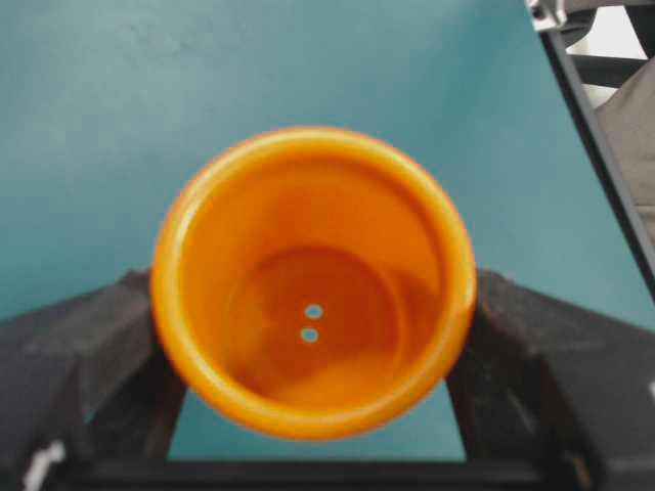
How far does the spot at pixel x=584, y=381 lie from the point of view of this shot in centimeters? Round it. roughly 8 centimeters
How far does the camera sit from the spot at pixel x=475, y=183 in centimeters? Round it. roughly 25 centimeters
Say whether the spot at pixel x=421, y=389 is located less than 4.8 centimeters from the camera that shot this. no
